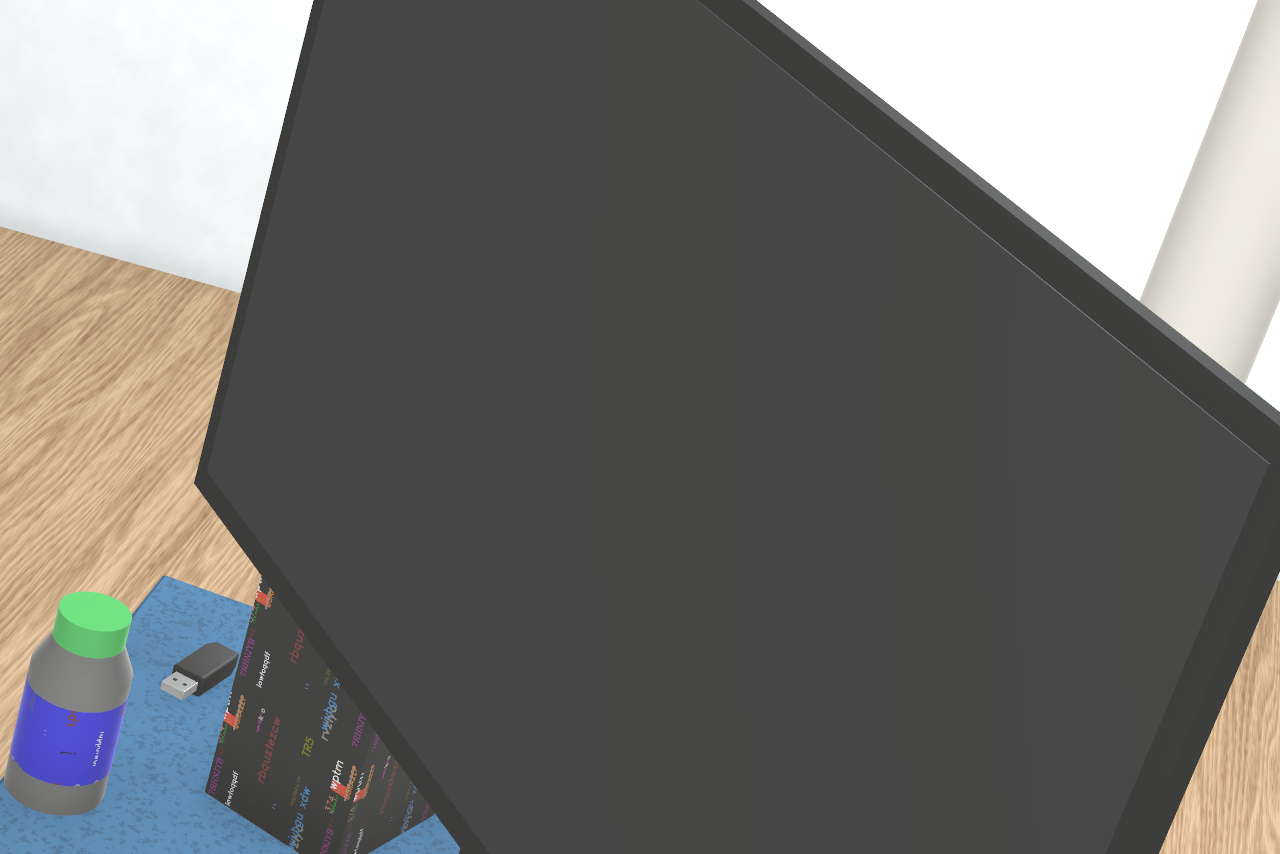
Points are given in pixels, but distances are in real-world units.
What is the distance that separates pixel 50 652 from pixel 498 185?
12.89 inches

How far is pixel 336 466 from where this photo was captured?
3.715 feet

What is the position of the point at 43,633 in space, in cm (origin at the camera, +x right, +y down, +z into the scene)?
(-59.3, 20.5, 301.8)

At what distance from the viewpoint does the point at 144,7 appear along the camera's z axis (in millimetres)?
3690

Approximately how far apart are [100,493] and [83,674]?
2.098 metres

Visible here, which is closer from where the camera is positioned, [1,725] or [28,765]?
[28,765]

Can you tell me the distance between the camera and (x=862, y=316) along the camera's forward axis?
0.866m

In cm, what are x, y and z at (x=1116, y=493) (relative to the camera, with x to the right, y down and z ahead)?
(12.2, 1.7, 77.9)

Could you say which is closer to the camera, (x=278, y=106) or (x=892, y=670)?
(x=892, y=670)

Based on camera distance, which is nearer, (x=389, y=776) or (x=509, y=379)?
(x=509, y=379)

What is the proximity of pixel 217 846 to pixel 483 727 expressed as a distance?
0.266m

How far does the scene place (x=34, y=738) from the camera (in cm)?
124.3

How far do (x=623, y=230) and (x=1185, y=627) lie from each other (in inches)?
10.95

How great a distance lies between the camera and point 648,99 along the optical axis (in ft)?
3.140

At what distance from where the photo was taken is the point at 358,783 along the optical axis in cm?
125.3

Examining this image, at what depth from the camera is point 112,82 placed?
373.3cm

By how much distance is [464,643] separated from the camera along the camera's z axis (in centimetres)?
105.5

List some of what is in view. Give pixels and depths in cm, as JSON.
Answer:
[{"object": "bottle", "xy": [72, 708], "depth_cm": 123.3}]
